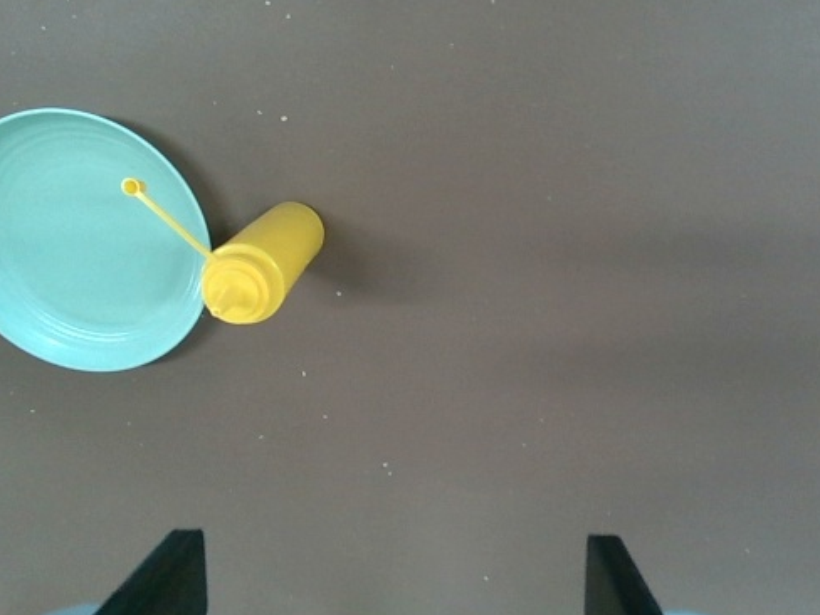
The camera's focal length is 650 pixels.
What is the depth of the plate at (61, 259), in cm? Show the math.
True size ≈ 19.7 cm
Edge pixels: (59, 366), (86, 113)
Size in the image = √((86 - 59)² + (366 - 113)²) = 254 px
Distance = focal length · true size / size in the image = 650 · 19.7 / 254 = 50.4 cm
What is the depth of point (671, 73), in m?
0.457
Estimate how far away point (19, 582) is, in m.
0.607
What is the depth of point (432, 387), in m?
0.538
